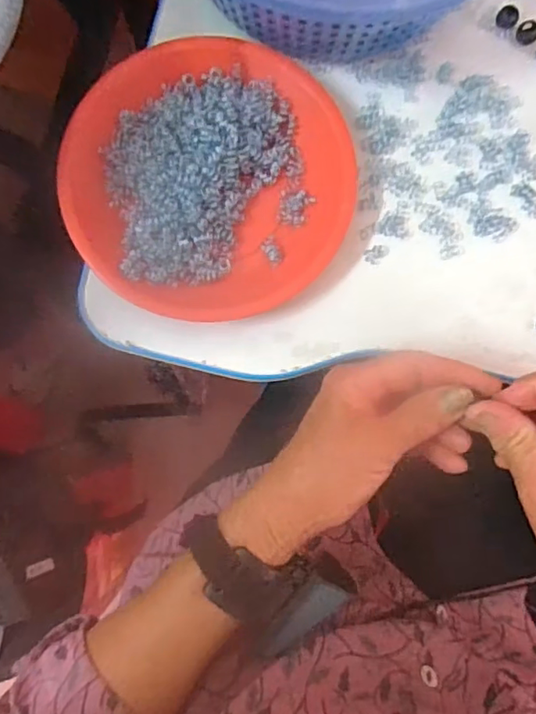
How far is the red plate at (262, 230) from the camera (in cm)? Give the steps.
Opposite edges: (56, 178), (358, 178)
Actual size ≈ 20.7 cm
Size in pixels = 358 − 56 = 302 px
Focal length ≈ 560 px
Depth = focal length × actual size ÷ size in pixels = 560 × 20.7 ÷ 302 = 38.4 cm
